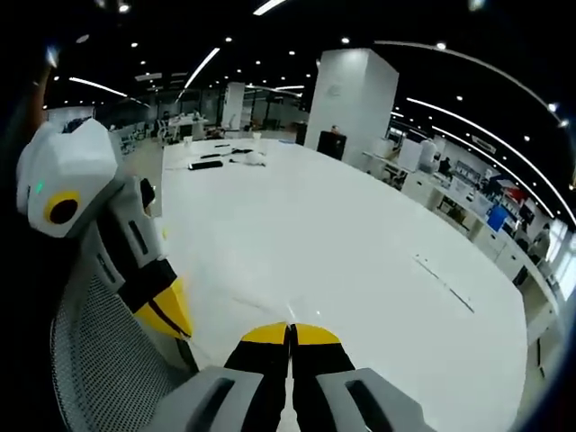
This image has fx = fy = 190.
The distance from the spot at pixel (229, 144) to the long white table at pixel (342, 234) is 116 centimetres.
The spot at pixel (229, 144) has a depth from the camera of 126 centimetres.
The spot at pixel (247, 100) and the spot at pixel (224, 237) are 605 centimetres apart.
